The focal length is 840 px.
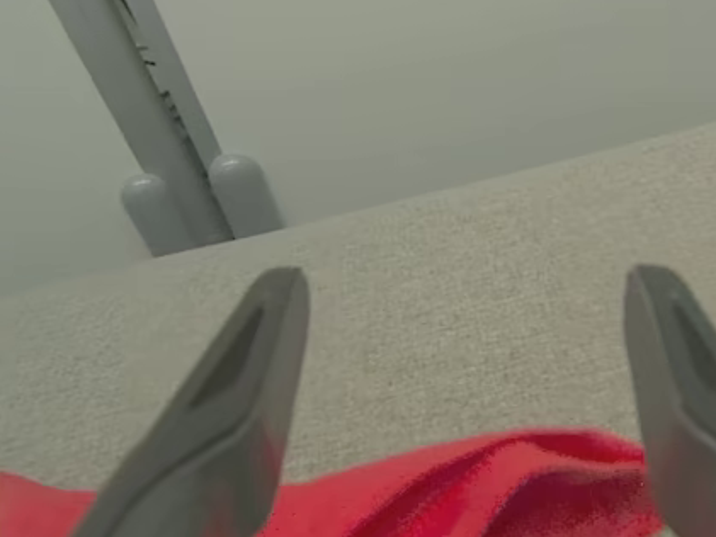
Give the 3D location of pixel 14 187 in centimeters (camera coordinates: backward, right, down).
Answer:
(-68.1, -26.6, -6.5)

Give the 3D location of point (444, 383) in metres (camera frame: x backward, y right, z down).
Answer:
(-0.254, 0.026, 0.034)

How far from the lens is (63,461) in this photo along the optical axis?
0.893 feet

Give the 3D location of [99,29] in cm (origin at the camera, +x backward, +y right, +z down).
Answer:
(-60.1, -18.1, -16.9)

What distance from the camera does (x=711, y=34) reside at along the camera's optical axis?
0.60 m

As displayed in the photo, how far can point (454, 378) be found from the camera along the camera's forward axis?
255 mm

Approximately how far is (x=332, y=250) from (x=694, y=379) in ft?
0.83

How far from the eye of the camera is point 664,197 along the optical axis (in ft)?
0.98

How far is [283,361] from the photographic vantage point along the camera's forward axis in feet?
0.32

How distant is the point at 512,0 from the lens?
58.2cm

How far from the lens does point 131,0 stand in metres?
0.58

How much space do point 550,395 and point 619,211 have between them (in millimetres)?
93

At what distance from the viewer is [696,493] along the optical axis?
8.0 centimetres

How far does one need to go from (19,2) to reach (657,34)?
454 millimetres

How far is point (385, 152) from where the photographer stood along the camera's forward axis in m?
0.66
